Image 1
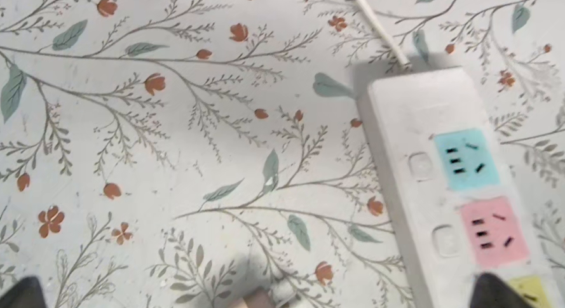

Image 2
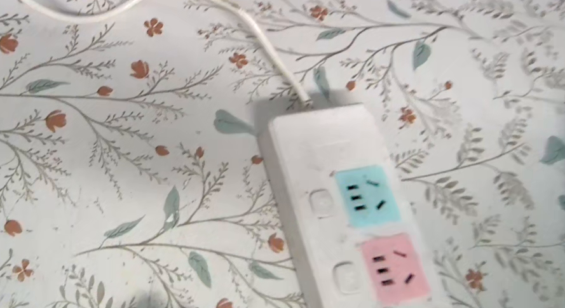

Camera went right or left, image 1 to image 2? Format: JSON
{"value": "right"}
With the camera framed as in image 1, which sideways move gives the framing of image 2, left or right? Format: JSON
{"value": "right"}
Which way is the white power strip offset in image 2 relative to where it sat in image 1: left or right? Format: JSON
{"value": "left"}
